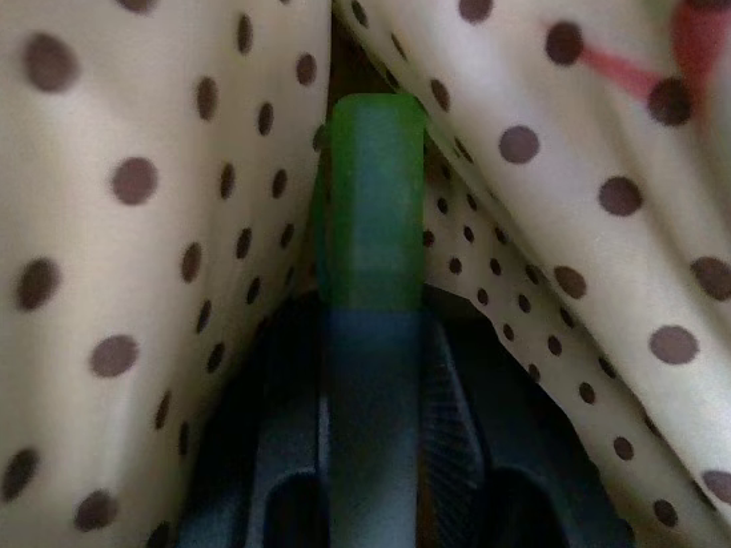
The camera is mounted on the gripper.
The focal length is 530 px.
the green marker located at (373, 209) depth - 3.2 inches
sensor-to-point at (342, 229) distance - 3.2 inches
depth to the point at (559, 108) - 2.4 inches
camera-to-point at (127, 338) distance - 2.2 inches
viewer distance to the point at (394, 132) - 3.1 inches
